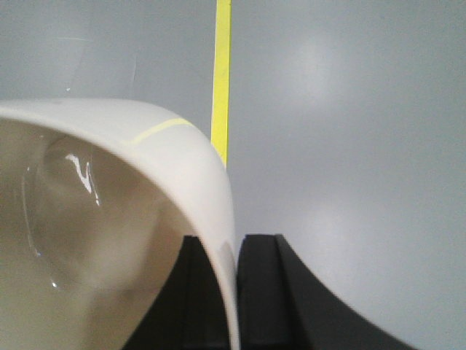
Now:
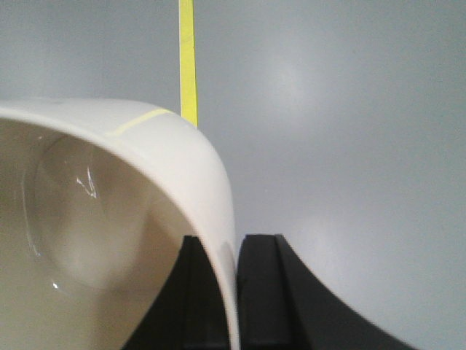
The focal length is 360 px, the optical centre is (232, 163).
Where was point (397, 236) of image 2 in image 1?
[408, 185]
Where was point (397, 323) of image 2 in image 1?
[401, 259]
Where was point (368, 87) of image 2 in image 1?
[393, 53]
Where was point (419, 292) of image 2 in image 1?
[424, 235]
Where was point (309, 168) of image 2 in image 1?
[330, 121]
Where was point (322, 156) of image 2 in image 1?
[344, 111]
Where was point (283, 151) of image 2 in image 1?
[308, 105]
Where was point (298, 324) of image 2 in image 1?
on the gripper
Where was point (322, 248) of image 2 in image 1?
[337, 191]
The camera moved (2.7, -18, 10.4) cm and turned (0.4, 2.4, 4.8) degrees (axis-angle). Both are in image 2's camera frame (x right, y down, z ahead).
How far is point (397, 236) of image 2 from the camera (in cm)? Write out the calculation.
In image 1: (408, 185)
Lens distortion: small
Corrected for the turn = (408, 185) rotated by (-0.4, -2.4, -4.8) degrees = (391, 173)
Parallax in y = 173 - 236 = -63 px
Pixels from centre = 173 - 163 = 10 px
Depth = (focal length * move down - pixels from centre * move ahead) / parallax = (360 * (-18) - 10 * 10.4) / (-63) = (-6480 - 104) / (-63) = -6584 / (-63) = 104.5 cm
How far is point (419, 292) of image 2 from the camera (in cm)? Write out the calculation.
In image 1: (424, 235)
Lens distortion: small
Corrected for the turn = (424, 235) rotated by (-0.4, -2.4, -4.8) degrees = (411, 221)
Parallax in y = 221 - 292 = -71 px
Pixels from centre = 221 - 163 = 58 px
Depth = (focal length * move down - pixels from centre * move ahead) / parallax = (360 * (-18) - 58 * 10.4) / (-71) = (-6480 - 603.2) / (-71) = -7083.2 / (-71) = 99.8 cm
